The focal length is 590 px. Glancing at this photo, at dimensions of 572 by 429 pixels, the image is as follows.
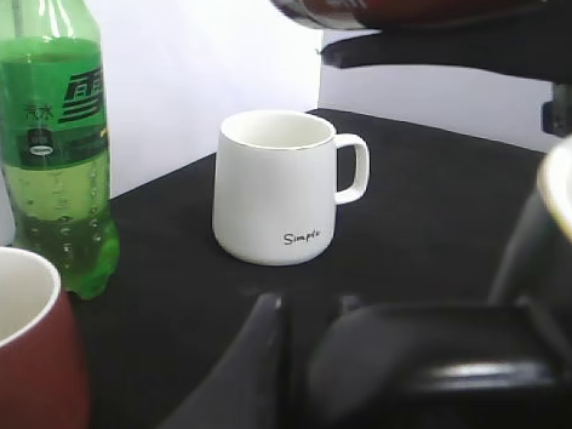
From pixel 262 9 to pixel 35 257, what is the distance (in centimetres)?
42.1

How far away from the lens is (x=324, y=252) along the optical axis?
43.4cm

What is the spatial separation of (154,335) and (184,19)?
0.962 ft

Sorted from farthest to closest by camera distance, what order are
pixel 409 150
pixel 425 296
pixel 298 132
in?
1. pixel 409 150
2. pixel 298 132
3. pixel 425 296

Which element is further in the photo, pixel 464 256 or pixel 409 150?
pixel 409 150

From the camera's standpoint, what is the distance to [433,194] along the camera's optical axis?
0.53 meters

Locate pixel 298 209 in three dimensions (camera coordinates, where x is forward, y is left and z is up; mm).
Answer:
(405, -9, 4)

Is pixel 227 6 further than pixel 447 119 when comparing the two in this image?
No

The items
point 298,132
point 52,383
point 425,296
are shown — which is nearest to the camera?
point 52,383

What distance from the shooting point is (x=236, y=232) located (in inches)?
16.35

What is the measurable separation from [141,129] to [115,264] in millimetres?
160

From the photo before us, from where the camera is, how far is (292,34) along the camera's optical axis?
669 millimetres

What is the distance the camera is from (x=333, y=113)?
737 mm

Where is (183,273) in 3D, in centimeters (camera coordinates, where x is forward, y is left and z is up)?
(40.3, 6.8, -3.9)

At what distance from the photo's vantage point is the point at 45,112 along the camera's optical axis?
312 mm

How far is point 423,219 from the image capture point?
486mm

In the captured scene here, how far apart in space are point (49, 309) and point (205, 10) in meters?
0.38

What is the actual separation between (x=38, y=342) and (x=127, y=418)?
8.4 cm

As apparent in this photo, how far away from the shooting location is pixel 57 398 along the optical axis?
0.24 metres

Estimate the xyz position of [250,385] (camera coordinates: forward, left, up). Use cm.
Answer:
(8.3, 0.5, -2.3)

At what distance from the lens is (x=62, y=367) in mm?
242

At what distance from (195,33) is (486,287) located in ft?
1.08

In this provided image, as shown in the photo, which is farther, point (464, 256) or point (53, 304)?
point (464, 256)
